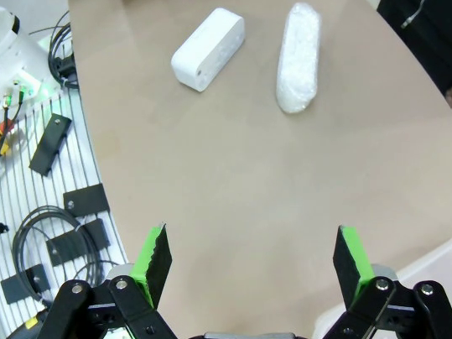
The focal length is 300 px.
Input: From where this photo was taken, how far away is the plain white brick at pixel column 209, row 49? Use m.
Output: 0.437 m
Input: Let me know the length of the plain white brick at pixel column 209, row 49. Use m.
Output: 0.143 m
